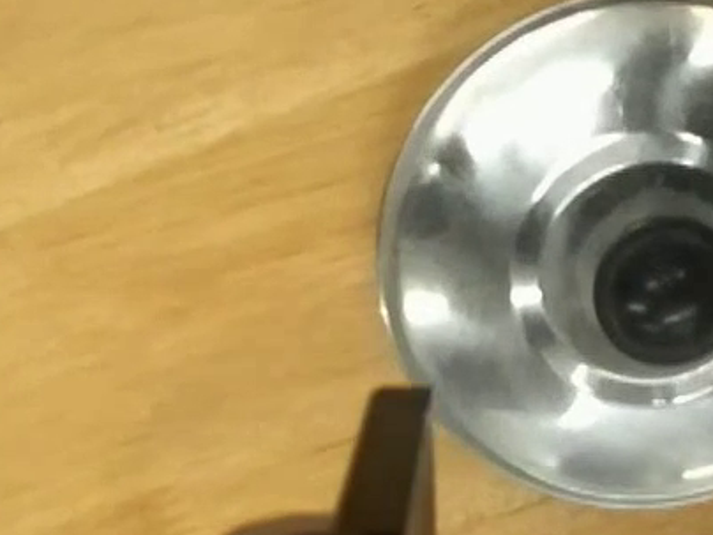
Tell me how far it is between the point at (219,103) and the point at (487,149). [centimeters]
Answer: Estimated: 4.9 cm.
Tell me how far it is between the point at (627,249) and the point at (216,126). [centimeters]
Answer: Estimated: 7.7 cm.
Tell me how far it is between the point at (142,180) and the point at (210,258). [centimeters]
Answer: Estimated: 1.8 cm.
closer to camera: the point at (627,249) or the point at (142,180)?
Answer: That's the point at (627,249).
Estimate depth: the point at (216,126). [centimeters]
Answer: Around 23.5 cm.
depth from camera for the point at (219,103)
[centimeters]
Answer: 23.4 cm, roughly.
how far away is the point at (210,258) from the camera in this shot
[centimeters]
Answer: Its depth is about 24.2 cm.
